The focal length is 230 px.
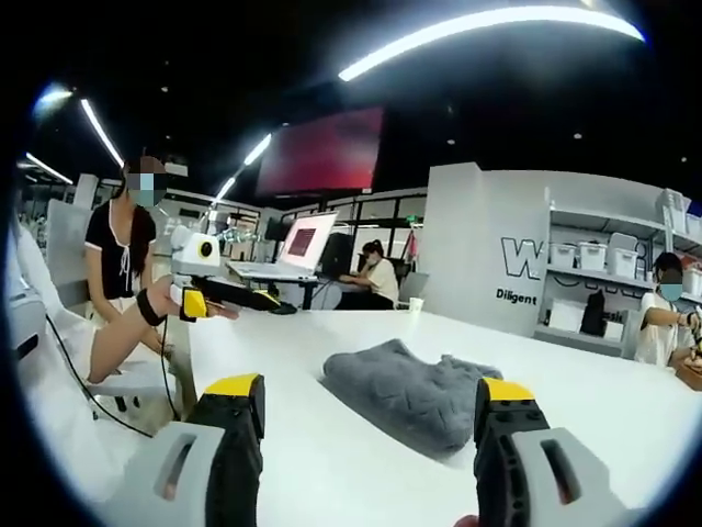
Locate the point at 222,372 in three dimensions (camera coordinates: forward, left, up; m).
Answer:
(0.282, 0.213, -0.149)

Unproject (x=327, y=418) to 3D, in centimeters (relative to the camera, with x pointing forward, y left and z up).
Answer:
(24.5, 4.3, -17.9)

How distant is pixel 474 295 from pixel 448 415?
270.1cm

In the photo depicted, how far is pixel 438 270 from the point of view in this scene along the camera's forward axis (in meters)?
2.878

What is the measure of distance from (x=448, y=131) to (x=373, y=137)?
2.254 m

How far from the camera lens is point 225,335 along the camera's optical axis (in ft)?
1.389

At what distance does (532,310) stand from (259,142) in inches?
179.17

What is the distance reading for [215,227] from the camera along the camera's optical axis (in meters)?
4.697

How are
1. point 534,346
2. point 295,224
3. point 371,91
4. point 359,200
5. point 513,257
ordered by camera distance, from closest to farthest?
point 534,346 → point 295,224 → point 371,91 → point 513,257 → point 359,200

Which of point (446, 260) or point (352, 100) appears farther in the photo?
point (446, 260)

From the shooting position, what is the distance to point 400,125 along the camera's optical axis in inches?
94.22

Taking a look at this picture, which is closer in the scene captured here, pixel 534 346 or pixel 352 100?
pixel 534 346

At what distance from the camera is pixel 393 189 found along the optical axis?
13.788 feet

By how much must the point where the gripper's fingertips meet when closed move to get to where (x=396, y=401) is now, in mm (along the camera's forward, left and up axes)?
(117, -29, -96)

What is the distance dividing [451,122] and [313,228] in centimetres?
232.4

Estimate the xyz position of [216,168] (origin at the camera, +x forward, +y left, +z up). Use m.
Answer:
(3.905, 3.154, 2.285)

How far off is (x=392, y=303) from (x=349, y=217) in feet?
10.088

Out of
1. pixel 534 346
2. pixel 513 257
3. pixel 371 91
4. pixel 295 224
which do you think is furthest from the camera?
pixel 513 257

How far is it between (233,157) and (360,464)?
4.856 m

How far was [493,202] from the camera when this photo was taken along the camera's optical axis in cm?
250.2

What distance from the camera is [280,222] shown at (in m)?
3.099

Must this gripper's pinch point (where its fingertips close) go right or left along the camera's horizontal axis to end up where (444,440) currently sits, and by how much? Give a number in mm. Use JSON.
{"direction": "right", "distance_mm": 75}

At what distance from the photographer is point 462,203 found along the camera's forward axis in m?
2.715

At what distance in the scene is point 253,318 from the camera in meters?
0.588

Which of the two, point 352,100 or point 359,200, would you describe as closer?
point 352,100

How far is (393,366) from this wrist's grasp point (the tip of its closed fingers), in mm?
240

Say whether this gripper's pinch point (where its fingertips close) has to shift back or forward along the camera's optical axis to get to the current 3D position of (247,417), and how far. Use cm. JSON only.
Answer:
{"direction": "back", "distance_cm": 6.1}
